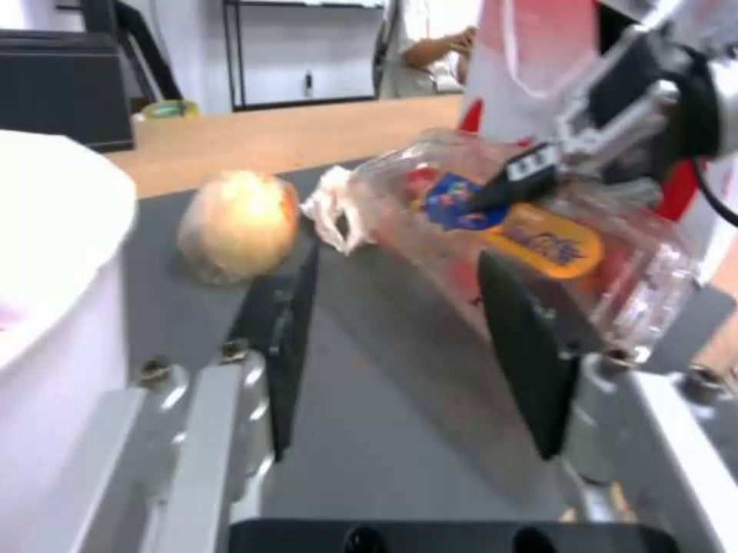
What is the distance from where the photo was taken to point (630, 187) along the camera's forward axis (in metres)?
0.244

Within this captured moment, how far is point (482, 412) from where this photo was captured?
0.746 feet

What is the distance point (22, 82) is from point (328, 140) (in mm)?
357

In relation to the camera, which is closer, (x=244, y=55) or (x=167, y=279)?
(x=167, y=279)

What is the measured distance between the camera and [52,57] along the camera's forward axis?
15.93 inches

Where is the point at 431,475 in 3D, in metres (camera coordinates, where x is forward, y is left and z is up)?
(0.196, -0.034, -0.078)

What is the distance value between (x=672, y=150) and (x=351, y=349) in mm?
223

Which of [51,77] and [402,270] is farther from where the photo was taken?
[51,77]

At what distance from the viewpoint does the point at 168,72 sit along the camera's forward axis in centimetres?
195.3

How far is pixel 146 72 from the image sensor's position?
219.1 cm

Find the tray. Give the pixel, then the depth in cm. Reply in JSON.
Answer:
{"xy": [539, 245], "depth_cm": 21.7}

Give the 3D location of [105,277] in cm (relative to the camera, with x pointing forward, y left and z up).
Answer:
(14.5, 10.3, 0.0)

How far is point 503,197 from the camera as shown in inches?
9.48

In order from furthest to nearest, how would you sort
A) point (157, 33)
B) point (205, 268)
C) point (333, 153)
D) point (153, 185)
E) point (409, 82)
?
point (157, 33) > point (409, 82) > point (333, 153) > point (153, 185) > point (205, 268)

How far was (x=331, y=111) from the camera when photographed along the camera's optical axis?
70.1cm

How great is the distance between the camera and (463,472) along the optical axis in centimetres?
19.8

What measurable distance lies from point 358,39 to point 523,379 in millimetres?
3453

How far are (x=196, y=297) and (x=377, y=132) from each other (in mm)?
436
